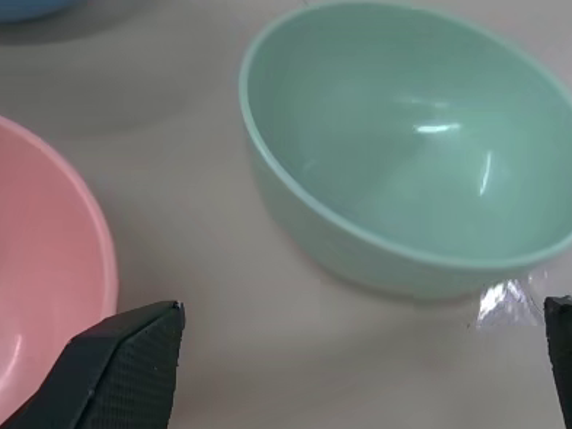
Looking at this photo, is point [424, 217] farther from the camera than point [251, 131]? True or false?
true
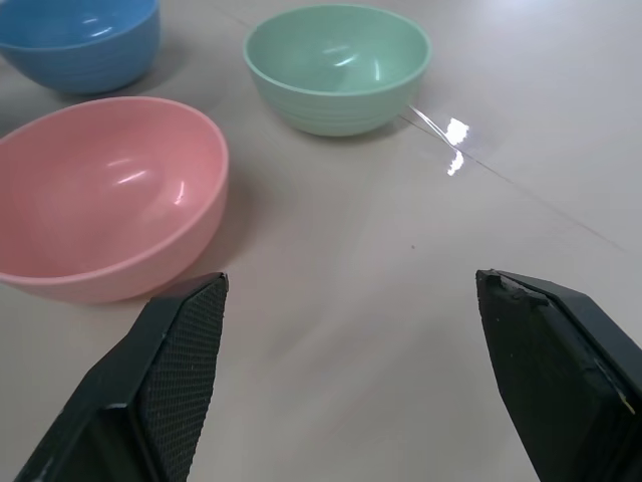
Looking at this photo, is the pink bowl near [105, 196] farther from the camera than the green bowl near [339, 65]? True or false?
false
